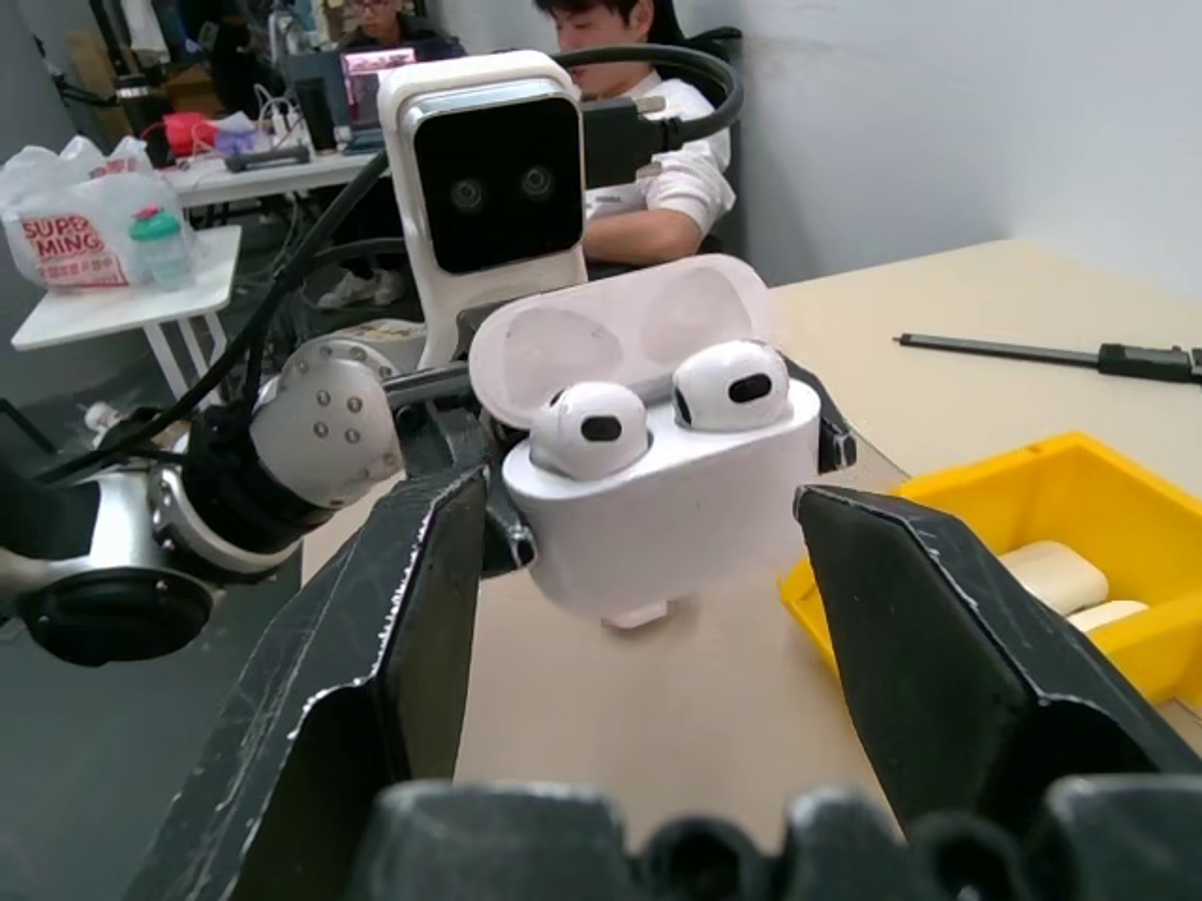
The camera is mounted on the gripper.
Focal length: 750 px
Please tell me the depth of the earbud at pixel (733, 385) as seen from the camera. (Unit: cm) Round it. 13 cm.
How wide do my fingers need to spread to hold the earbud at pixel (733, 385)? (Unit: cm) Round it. 2 cm.
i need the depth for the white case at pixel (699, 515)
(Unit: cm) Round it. 13 cm.
